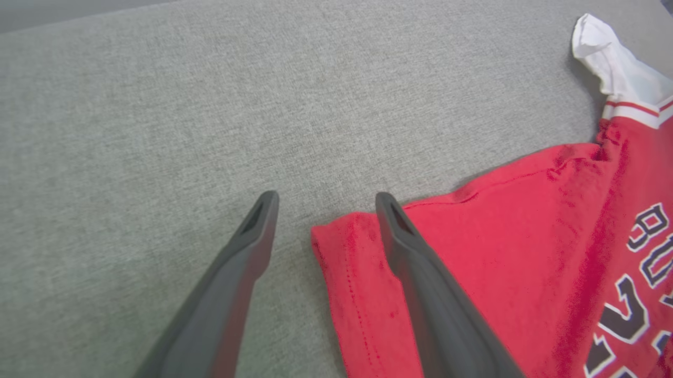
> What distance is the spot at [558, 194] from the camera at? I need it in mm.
162 mm, roughly.
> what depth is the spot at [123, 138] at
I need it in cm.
The camera is 12.0 cm from the spot at [123, 138].
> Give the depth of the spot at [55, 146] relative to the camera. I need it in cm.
It's 11.3 cm away.
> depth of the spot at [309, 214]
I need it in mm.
It's about 127 mm away.
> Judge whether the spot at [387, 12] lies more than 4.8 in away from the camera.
yes
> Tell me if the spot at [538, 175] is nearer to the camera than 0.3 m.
yes
